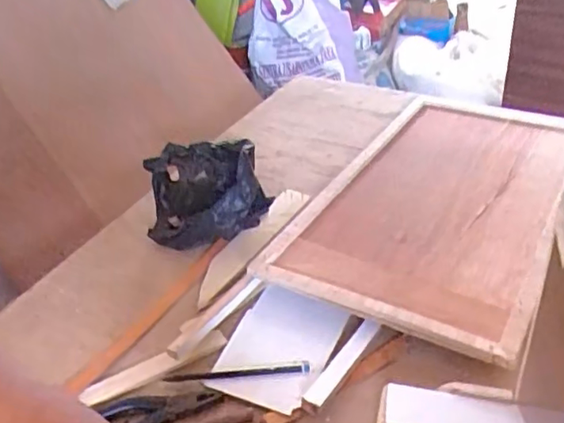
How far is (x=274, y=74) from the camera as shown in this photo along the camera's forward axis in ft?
6.65

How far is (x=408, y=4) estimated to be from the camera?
2.34m

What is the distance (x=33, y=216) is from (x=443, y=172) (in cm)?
87.2

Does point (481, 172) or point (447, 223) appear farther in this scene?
point (481, 172)

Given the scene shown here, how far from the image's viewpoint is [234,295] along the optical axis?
0.74 m

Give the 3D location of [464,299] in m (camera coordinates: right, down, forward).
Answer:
(0.212, 0.101, 0.679)

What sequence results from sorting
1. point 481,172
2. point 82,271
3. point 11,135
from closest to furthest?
point 82,271, point 481,172, point 11,135

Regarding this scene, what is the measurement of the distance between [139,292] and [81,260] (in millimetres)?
113

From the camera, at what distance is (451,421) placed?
0.57m

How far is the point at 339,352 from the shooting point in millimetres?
670

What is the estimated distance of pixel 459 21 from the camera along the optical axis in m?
2.51

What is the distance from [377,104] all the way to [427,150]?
0.656 feet

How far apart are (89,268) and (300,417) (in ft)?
1.21

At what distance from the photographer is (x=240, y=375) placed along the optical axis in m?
0.66

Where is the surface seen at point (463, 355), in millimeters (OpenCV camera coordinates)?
(197, 156, 636)

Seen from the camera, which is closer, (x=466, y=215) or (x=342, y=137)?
(x=466, y=215)

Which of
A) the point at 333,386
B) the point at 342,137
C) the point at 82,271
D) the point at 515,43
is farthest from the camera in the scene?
the point at 515,43

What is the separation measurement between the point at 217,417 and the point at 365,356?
178mm

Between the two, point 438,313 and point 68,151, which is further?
point 68,151

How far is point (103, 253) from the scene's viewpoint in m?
0.83

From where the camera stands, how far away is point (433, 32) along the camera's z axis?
2.39 metres

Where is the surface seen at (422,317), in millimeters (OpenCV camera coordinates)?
(158, 119, 658)

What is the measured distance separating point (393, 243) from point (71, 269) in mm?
440
